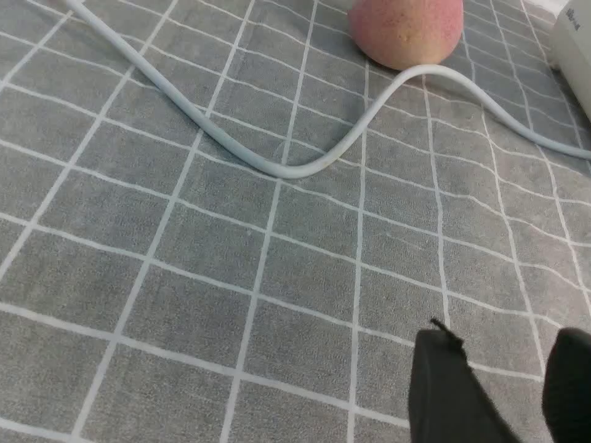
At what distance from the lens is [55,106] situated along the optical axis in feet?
0.826

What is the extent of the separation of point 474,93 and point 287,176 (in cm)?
20.9

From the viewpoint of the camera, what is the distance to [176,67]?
0.310 m

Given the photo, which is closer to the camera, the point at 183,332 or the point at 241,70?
the point at 183,332

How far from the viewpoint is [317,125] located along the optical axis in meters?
0.331

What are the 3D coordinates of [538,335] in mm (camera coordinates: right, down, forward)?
(125, 58, 288)

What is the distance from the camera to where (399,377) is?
23.2 cm

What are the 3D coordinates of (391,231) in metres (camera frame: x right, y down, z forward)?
(0.051, 0.005, 0.294)

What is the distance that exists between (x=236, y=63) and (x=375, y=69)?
117 mm

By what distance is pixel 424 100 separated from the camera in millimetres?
407

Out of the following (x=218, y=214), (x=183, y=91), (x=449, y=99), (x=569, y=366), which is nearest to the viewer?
(x=569, y=366)

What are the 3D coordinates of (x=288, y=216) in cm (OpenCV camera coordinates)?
(-0.3, -0.3, 26.8)

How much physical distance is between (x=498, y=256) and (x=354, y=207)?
0.092m

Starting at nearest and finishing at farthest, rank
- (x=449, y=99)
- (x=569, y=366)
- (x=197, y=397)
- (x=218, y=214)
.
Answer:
(x=569, y=366) < (x=197, y=397) < (x=218, y=214) < (x=449, y=99)

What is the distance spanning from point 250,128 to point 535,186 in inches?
8.36

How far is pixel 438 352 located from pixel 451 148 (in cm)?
29.6

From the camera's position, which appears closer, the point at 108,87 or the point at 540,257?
the point at 108,87

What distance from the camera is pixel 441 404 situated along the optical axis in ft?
0.293

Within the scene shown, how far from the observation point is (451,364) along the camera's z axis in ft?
0.325

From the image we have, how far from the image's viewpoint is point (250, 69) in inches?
13.46

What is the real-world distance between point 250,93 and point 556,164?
24.7cm

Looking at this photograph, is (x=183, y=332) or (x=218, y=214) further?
(x=218, y=214)

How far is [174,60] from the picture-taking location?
0.313 metres
